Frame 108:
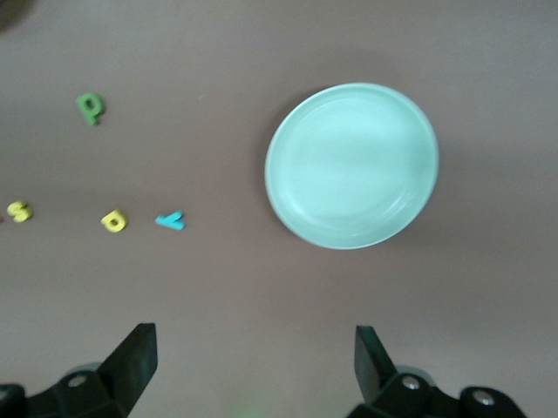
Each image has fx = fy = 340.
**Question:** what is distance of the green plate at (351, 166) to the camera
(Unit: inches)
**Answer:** 16.2

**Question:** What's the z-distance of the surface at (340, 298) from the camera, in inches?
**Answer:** 19.2

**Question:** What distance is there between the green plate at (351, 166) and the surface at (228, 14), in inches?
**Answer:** 8.5

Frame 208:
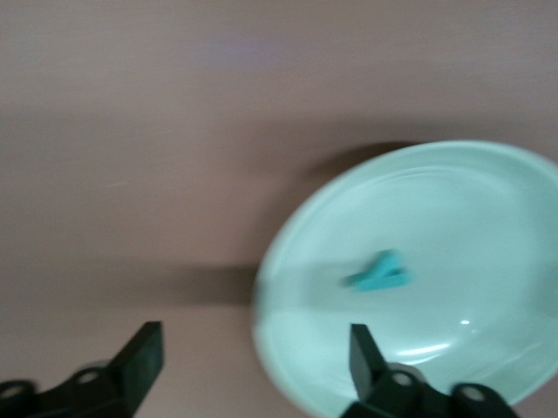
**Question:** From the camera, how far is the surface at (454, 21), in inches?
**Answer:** 6.6

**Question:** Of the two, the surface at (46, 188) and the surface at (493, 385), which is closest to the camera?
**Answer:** surface at (46, 188)

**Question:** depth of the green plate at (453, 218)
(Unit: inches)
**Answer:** 7.8

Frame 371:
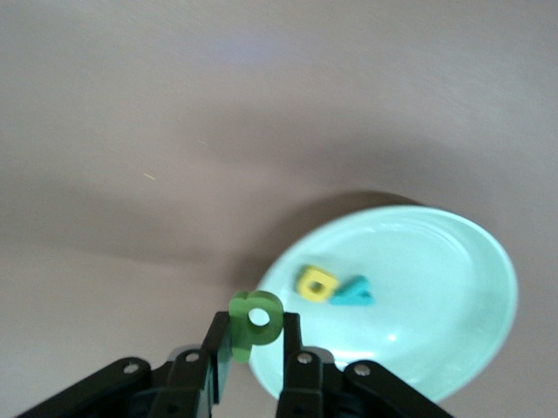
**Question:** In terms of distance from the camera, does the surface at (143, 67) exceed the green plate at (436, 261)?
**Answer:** No

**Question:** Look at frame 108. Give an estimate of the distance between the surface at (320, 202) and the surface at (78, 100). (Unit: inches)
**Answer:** 12.0

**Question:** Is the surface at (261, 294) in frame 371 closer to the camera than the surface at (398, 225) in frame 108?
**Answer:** Yes

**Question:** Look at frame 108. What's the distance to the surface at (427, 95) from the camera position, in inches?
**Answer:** 15.1

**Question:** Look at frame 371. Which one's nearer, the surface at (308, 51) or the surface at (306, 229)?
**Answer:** surface at (308, 51)

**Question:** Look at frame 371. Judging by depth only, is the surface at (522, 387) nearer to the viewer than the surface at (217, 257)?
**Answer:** No

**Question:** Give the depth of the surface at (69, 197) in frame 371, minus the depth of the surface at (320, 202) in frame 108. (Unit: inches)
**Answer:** -8.6

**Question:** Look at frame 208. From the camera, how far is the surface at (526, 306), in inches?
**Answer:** 8.5

